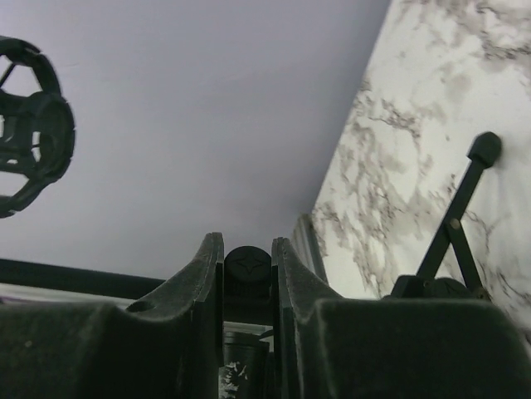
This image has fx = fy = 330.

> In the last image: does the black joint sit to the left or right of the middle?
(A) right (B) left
A
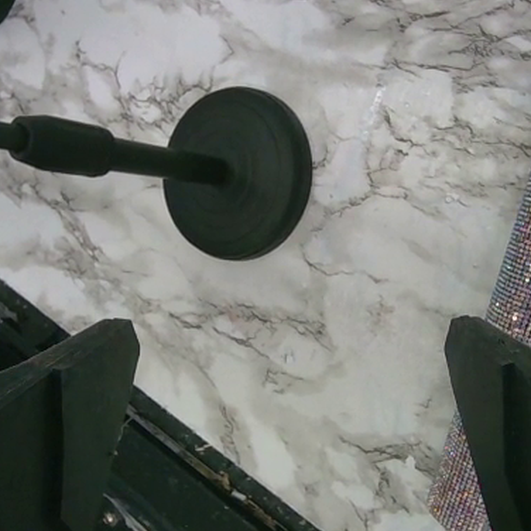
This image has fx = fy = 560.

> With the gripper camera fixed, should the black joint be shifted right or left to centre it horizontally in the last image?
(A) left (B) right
B
